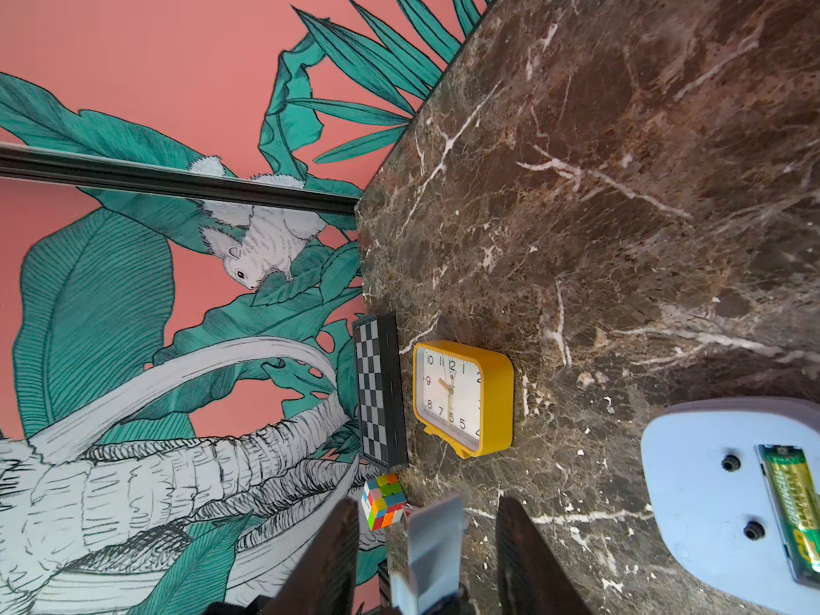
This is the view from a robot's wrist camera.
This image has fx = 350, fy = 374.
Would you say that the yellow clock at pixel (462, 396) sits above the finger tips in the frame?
yes

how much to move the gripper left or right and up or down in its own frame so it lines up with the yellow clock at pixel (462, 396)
4.2 centimetres to the right and 16.3 centimetres down

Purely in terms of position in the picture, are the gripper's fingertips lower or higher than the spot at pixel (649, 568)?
higher

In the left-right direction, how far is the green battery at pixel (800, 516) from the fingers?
17.2 centimetres to the right

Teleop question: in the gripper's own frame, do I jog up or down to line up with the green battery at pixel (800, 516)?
down

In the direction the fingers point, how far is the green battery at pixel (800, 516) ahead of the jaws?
4.1 centimetres

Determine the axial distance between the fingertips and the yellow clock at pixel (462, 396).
25.0 centimetres

